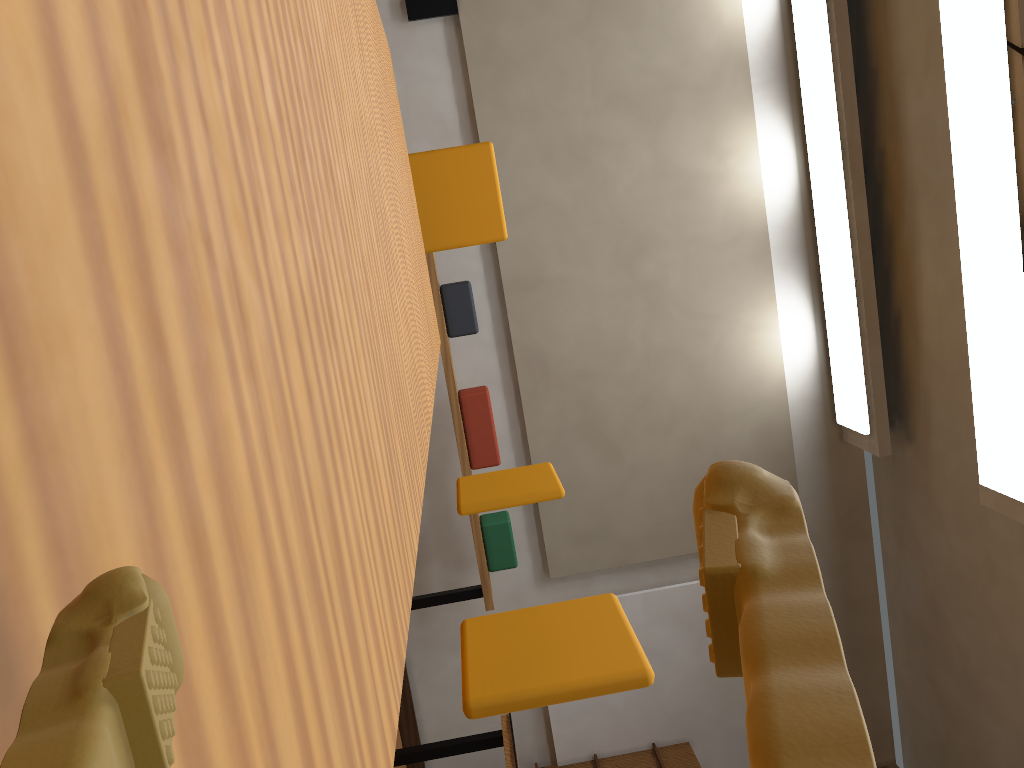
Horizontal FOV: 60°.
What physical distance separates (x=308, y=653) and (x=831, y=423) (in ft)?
19.309

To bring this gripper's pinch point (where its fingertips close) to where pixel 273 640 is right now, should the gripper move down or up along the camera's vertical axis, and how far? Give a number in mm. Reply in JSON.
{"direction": "down", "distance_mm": 71}

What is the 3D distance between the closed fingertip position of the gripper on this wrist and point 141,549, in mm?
122

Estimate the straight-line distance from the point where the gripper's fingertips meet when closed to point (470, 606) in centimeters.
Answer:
590.4

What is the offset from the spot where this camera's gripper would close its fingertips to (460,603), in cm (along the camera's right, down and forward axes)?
(-32.6, 141.1, 571.4)

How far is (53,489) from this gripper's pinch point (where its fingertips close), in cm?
9.9

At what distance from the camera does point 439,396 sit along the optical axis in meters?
5.682

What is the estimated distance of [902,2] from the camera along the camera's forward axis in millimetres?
4793

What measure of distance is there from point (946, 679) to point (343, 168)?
5.839m

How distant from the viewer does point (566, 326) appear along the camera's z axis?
5584 millimetres

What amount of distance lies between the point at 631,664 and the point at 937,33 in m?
4.042

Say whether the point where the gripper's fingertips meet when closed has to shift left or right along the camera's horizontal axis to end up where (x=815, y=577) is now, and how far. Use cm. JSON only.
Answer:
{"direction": "right", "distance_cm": 5.7}

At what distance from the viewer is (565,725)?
5948mm

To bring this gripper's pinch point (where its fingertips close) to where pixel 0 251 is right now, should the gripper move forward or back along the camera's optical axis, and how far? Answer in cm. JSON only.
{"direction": "forward", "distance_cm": 3.1}

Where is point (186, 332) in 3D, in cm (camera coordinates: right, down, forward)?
(-11.8, -1.9, 32.4)

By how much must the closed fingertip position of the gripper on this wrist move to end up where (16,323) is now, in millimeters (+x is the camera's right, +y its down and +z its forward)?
(-98, -49, 32)

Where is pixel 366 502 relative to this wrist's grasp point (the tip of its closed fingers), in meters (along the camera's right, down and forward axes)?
(-0.103, 0.059, 0.547)

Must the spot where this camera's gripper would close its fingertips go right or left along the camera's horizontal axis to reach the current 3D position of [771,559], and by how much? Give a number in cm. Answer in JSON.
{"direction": "right", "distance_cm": 5.2}

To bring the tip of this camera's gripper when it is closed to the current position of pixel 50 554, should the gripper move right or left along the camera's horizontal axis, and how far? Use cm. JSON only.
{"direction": "left", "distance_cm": 8.9}

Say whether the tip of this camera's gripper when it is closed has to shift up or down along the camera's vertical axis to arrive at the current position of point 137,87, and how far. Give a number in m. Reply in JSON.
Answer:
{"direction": "up", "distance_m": 0.141}
